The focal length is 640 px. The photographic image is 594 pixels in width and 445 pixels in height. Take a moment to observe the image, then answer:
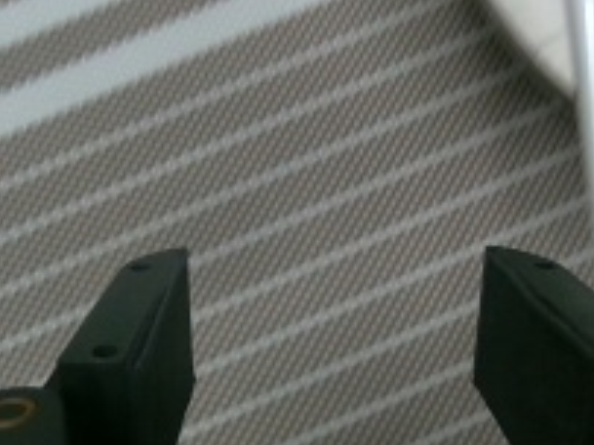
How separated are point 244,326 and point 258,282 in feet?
0.038

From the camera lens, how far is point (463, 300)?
0.160 metres

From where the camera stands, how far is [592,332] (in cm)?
7.4

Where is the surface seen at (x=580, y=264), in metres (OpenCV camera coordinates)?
(0.072, 0.011, 0.162)

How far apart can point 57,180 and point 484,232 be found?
0.362 ft

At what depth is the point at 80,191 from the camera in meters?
0.163

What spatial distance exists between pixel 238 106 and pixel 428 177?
0.172ft

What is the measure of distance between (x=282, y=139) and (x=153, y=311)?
0.304 feet

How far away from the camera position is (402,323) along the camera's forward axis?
0.159 meters

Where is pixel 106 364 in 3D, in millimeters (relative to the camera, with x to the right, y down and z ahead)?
(-21, 16, 68)

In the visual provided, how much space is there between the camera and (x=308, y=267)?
0.528ft

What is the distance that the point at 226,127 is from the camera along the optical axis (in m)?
0.166

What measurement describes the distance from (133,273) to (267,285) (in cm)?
7.3

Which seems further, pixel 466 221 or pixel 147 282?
pixel 466 221

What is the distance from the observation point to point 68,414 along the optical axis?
7.0 cm

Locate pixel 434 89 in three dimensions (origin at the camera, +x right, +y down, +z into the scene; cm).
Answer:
(3.6, -3.5, 16.8)

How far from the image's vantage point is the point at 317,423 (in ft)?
0.509

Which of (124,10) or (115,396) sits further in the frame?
(124,10)

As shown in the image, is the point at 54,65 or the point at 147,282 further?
the point at 54,65

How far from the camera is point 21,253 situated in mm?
161

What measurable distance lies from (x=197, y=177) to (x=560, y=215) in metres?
0.094
